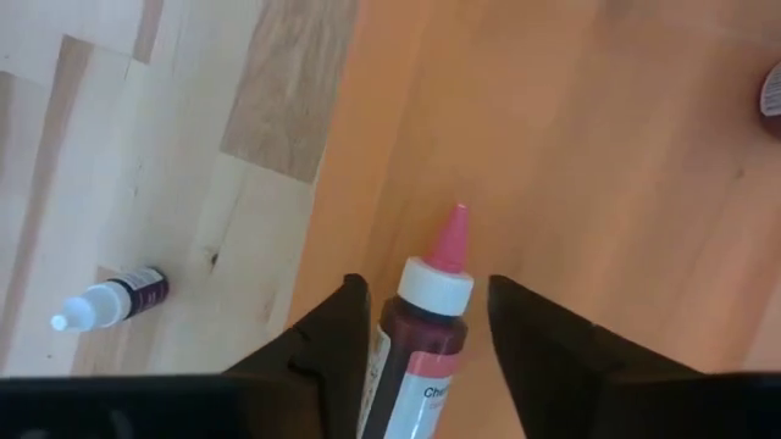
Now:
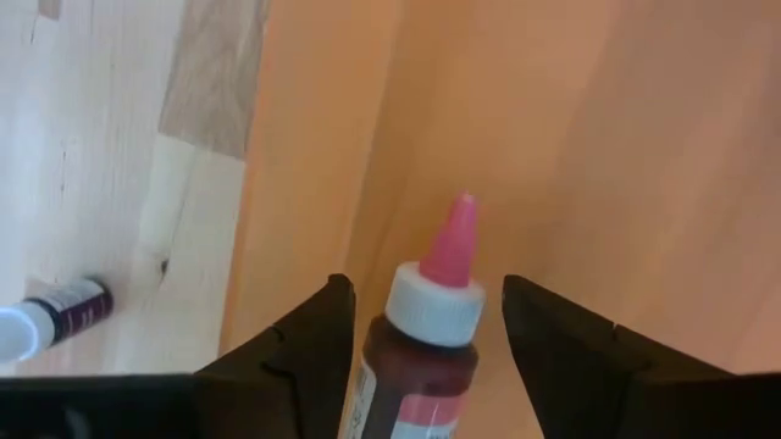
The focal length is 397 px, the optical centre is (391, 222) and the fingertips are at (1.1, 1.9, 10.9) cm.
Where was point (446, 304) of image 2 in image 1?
[444, 285]
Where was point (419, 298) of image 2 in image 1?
[424, 279]
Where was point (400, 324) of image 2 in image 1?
[410, 299]
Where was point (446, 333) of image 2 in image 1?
[445, 306]
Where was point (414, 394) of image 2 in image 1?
[420, 351]
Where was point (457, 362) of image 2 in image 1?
[453, 328]
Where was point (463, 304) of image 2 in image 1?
[457, 285]
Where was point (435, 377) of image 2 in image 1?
[436, 339]
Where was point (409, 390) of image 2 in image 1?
[416, 348]
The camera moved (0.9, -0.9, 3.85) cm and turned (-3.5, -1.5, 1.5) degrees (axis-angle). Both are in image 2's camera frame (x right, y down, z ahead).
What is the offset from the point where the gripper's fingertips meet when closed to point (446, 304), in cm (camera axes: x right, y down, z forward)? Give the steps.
In image 1: (444, 285)
Lens distortion: small
Corrected for the turn = (444, 285) rotated by (3.5, 1.5, -1.5) degrees = (455, 259)
Disparity in y = 259 - 304 = -45 px
Pixels from centre = 259 - 222 = 37 px
Depth = (focal length · move down - pixels from centre · move ahead) / disparity = (397 · (-0.9) - 37 · 3.85) / (-45) = (-357.3 - 142.45) / (-45) = -499.75 / (-45) = 11.1 cm
Right of the camera = (x - centre x) · depth / focal length = (446 - 391) · 11.1 / 397 = 1.5 cm
Down from the camera = (y - centre y) · depth / focal length = (304 - 222) · 11.1 / 397 = 2.3 cm
From the fingertips = (right, down, depth) - fingertips = (1.5, 2.3, 11.1) - (1.1, 1.9, 10.9) = (0.4, 0.4, 0.2) cm
Is that point where the fingertips would close? yes
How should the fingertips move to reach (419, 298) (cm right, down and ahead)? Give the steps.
In image 1: (424, 279)
Lens distortion: small
Corrected for the turn = (424, 279) rotated by (3.5, 1.5, -1.5) degrees = (435, 254)
Disparity in y = 254 - 298 = -44 px
Pixels from centre = 254 - 222 = 32 px
Depth = (focal length · move down - pixels from centre · move ahead) / disparity = (397 · (-0.9) - 32 · 3.85) / (-44) = (-357.3 - 123.2) / (-44) = -480.5 / (-44) = 10.9 cm
Right of the camera = (x - centre x) · depth / focal length = (419 - 391) · 10.9 / 397 = 0.8 cm
Down from the camera = (y - centre y) · depth / focal length = (298 - 222) · 10.9 / 397 = 2.1 cm
From the fingertips = (right, down, depth) - fingertips = (0.8, 2.1, 10.9) - (1.1, 1.9, 10.9) = (-0.3, 0.2, 0.0) cm
Is that point where the fingertips would close? yes
